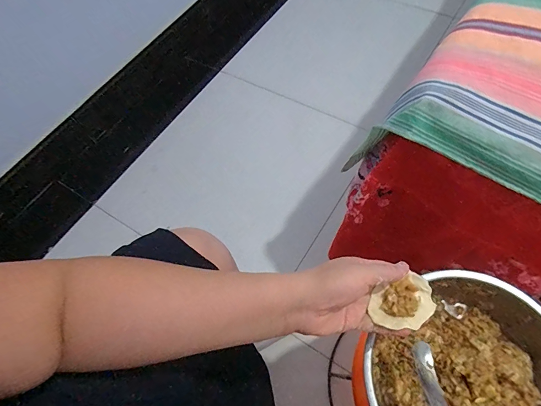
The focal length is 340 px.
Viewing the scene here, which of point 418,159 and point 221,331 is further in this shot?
point 418,159

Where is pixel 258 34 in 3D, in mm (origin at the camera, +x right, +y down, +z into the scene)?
(-38, -593, 1208)

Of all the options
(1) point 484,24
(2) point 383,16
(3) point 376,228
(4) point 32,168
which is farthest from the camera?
(2) point 383,16

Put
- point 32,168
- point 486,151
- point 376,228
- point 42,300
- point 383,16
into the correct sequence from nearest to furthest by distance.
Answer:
point 42,300
point 486,151
point 376,228
point 32,168
point 383,16

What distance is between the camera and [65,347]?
28.4cm

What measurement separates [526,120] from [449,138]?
0.277 feet

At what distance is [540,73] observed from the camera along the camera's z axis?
391 millimetres

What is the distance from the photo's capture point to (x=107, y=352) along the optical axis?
0.940ft

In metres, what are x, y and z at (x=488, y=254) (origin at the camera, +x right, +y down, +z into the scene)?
(0.325, 0.077, 0.489)

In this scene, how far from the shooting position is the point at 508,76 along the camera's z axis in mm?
399

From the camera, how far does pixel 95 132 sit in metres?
1.052

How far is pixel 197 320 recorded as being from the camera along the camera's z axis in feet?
0.941

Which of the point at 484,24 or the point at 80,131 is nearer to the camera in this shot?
the point at 484,24

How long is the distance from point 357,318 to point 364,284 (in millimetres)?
54

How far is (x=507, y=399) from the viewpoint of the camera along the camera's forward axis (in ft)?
1.232

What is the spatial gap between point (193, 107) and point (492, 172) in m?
0.913

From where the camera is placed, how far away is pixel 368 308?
0.342 m

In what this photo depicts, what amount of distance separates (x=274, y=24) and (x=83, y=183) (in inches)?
32.47

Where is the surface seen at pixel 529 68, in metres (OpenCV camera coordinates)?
(0.315, -0.163, 0.396)

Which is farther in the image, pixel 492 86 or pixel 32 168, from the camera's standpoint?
pixel 32 168

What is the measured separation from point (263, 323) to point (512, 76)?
0.406 m

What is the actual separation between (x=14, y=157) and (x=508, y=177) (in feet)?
3.440

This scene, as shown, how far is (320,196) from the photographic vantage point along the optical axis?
894mm
